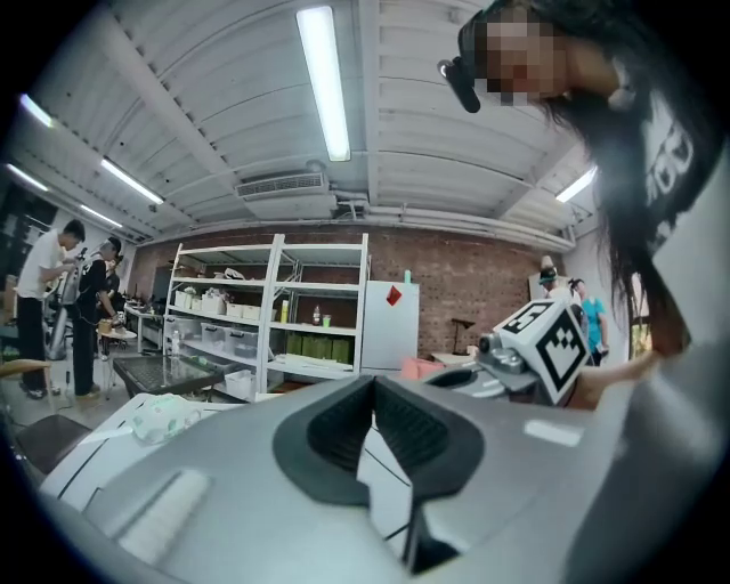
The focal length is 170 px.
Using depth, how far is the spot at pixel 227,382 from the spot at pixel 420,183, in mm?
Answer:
About 3243 mm, straight-line.
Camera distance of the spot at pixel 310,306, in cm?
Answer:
225.0 cm or so.
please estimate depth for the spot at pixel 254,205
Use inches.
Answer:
Estimated at 80.6 in.
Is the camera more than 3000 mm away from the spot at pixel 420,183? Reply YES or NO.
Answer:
NO
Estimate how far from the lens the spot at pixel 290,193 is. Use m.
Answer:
Roughly 1.957 m from the viewpoint.
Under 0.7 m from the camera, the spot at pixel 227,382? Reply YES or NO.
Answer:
NO
